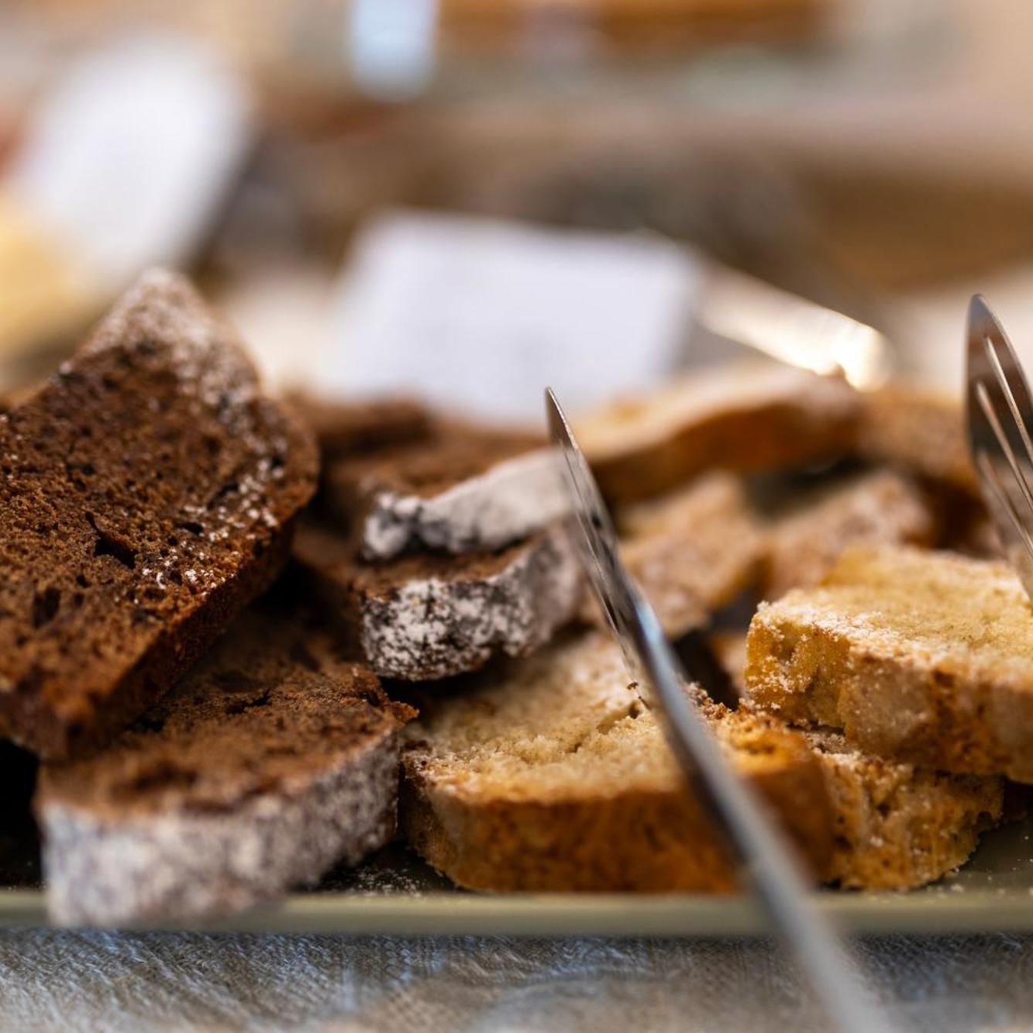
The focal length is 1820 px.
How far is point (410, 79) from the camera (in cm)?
55.1
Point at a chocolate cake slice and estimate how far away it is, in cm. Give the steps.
Location: (227, 783)
Endpoints: (47, 892), (379, 690)
Apparent span = √((379 − 47)² + (892 − 690)²) = 389 px
Actual span ≈ 5.5 cm
Distance = focal length × actual span ÷ apparent span = 1820 × 5.5 ÷ 389 = 25.7 cm
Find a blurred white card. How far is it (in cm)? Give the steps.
Location: (507, 315)
Endpoints: (340, 315), (690, 309)
Apparent span = √((690 − 340)² + (315 − 309)²) = 350 px
Actual span ≈ 9.9 cm
Distance = focal length × actual span ÷ apparent span = 1820 × 9.9 ÷ 350 = 51.5 cm
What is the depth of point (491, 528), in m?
0.31
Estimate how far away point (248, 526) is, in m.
0.29
